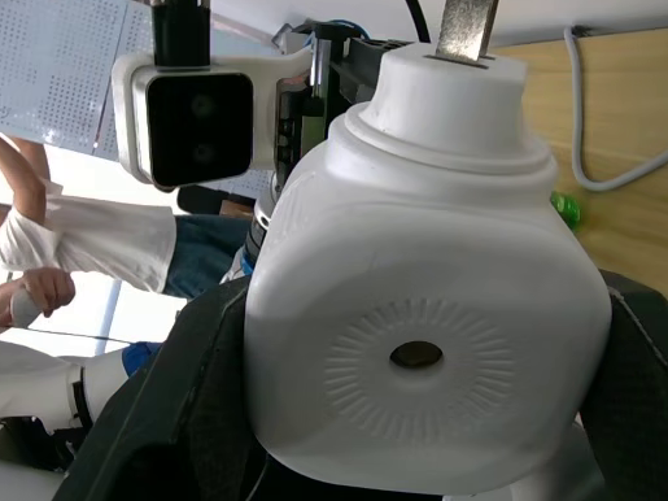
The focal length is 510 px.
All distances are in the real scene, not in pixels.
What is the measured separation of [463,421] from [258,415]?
0.035m

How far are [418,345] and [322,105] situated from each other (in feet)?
0.464

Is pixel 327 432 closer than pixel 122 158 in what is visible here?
Yes

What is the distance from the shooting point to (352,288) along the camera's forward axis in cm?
7.2

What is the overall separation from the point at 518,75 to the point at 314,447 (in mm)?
68

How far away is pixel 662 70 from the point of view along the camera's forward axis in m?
0.369

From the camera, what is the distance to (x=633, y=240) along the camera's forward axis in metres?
0.363

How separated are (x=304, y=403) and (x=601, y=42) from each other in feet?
1.583

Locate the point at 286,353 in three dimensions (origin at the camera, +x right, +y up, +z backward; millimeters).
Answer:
(-7, -16, -78)

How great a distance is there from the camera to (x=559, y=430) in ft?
0.280

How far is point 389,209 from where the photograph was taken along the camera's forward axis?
7.0 centimetres

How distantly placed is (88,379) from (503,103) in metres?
0.403

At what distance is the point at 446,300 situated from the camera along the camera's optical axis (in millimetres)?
73

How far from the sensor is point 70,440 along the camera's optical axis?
35.3cm

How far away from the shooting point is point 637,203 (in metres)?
0.366

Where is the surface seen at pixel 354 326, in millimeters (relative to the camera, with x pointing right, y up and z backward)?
(3, -11, -76)

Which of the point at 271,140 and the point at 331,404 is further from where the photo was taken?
the point at 271,140

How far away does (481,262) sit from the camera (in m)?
0.070

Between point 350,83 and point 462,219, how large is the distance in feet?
0.466

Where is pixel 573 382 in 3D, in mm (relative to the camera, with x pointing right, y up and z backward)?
(39, -21, -80)

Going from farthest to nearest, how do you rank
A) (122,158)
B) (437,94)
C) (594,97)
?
(594,97) → (122,158) → (437,94)

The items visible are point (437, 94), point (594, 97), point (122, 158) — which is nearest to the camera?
point (437, 94)
